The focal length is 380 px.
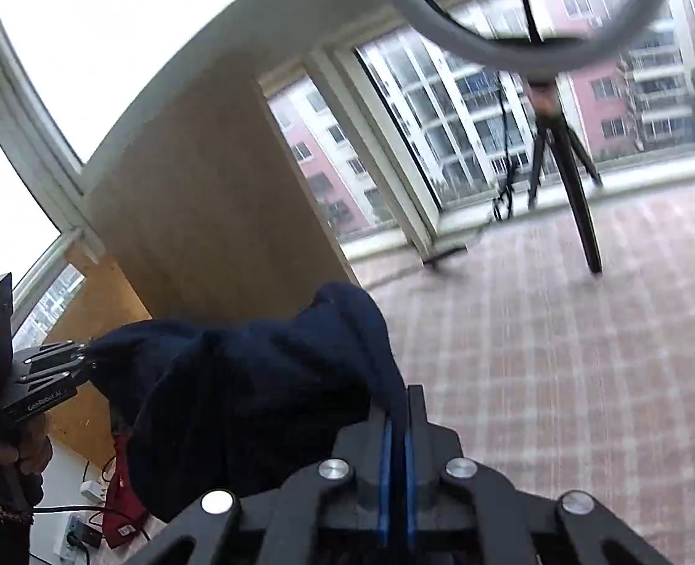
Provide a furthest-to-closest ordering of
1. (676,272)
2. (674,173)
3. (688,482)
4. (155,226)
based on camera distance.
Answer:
(155,226) → (674,173) → (676,272) → (688,482)

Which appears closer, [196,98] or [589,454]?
[589,454]

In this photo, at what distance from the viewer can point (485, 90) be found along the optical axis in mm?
448

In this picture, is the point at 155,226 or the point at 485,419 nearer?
the point at 485,419

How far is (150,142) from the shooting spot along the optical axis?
511 mm

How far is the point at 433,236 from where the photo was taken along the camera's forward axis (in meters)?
0.56

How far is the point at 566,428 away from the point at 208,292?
1.925 ft

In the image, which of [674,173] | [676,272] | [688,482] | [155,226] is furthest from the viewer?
[155,226]

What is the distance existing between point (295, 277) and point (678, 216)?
0.53m

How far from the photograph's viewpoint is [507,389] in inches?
12.81

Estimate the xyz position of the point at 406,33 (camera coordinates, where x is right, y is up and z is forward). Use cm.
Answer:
(6.6, 33.0, 42.1)

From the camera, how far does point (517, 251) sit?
0.45m

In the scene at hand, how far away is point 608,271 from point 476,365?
0.19 metres

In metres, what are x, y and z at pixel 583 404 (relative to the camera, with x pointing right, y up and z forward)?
(0.201, -0.106, 0.269)

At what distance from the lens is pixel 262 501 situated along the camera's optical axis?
0.07 meters

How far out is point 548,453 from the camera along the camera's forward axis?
0.848 ft

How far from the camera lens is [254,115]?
0.43m

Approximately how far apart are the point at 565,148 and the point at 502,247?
18.2cm

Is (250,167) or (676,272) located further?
(250,167)

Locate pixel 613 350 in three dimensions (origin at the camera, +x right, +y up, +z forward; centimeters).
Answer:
(24.5, -6.3, 28.5)

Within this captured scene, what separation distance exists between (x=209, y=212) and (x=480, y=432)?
46.7cm

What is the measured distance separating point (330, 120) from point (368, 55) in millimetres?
124

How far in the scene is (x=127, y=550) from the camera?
42.4 cm
